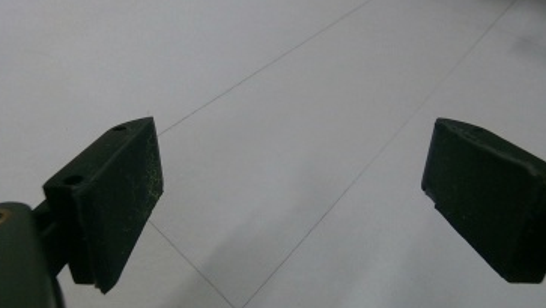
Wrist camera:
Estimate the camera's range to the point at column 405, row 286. 13.4 centimetres
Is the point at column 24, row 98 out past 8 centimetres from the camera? Yes
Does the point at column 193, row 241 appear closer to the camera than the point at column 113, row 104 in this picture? Yes
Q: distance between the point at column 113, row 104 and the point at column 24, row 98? 4.7 centimetres
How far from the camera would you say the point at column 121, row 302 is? 11.8 centimetres
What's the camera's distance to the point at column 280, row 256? 13.6 centimetres
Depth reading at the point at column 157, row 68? 20.2 centimetres
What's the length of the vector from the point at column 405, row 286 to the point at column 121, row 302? 11.2 centimetres
